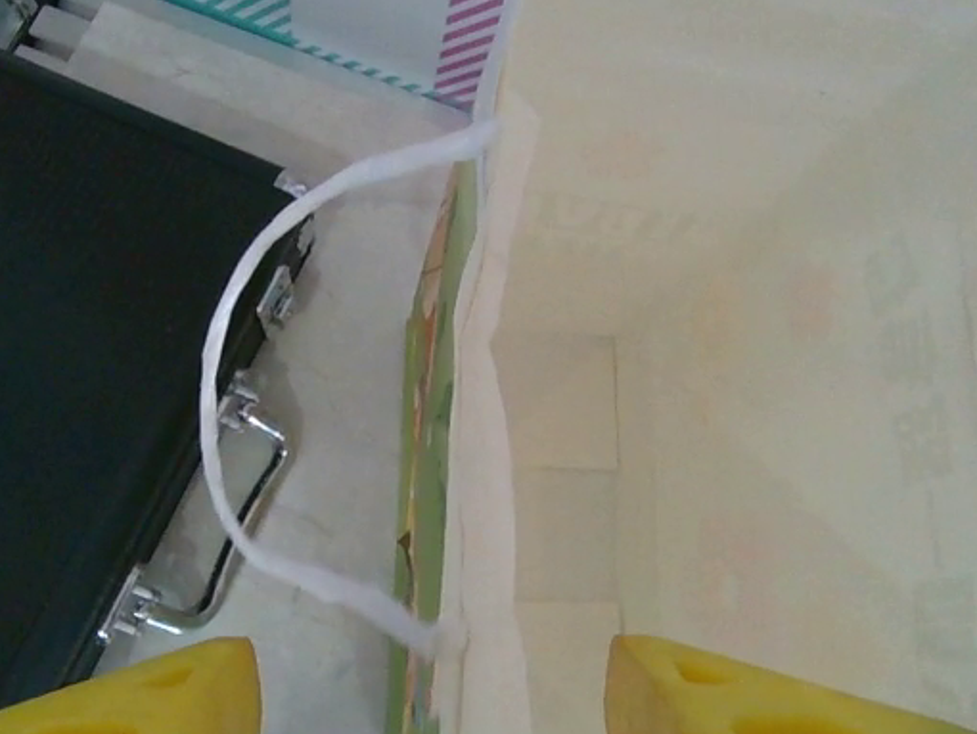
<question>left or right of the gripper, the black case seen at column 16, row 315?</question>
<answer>left</answer>
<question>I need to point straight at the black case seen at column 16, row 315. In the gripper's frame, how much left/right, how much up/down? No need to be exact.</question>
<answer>left: 17 cm / down: 3 cm</answer>
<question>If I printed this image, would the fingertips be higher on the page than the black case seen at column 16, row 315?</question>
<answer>no</answer>
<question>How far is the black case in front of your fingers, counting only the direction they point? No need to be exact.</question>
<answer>approx. 22 cm</answer>
